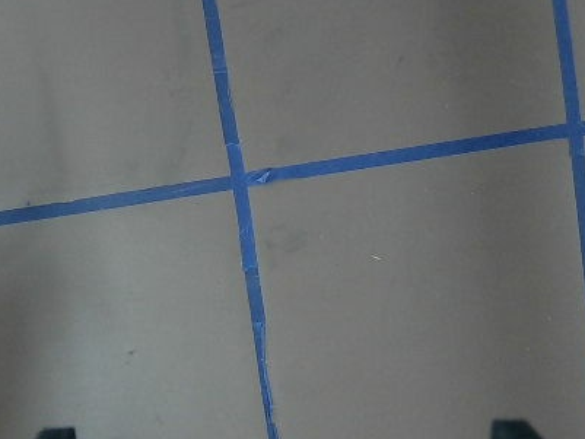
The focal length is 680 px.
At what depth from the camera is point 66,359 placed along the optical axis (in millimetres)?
470

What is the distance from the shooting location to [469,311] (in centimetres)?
49.4

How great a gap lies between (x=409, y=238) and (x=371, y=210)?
0.033 meters

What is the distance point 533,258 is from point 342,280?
135 millimetres

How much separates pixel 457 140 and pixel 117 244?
0.808 ft

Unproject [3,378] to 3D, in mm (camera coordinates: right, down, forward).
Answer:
(-204, 113, 467)

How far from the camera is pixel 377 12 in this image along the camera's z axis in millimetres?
464

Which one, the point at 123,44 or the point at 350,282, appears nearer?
the point at 123,44

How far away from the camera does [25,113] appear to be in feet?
1.470

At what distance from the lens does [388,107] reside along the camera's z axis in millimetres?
472

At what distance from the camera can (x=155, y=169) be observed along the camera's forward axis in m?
0.461

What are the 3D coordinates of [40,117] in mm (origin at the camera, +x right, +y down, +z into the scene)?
(-173, -70, 449)

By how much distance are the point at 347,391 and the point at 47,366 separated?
0.214m

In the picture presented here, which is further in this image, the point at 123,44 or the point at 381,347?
the point at 381,347

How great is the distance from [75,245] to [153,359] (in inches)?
3.85

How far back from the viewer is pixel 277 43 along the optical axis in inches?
18.10

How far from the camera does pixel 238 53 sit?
458 millimetres

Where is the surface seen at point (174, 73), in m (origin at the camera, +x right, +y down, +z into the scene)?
(-0.081, -0.100, 0.455)

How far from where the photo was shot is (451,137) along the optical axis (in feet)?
1.571

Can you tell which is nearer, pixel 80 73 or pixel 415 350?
pixel 80 73

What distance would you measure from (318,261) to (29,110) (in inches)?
8.88
